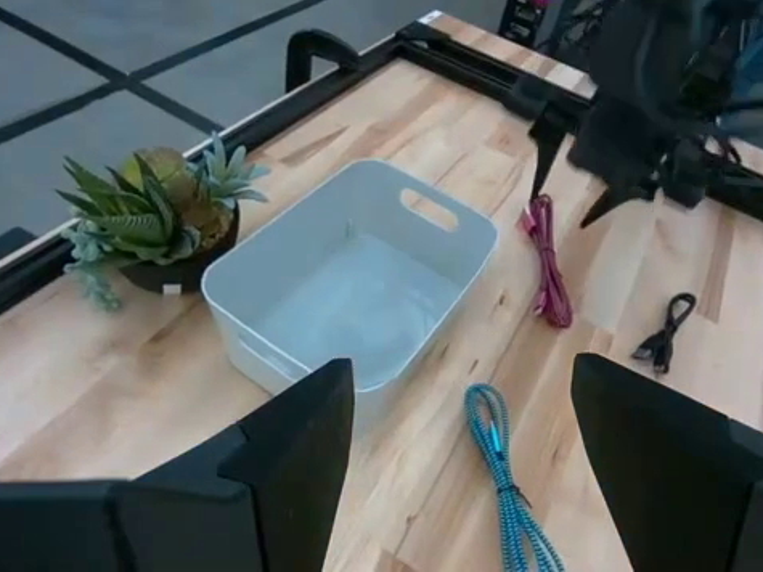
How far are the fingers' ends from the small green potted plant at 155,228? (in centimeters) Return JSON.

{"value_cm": 29.6}

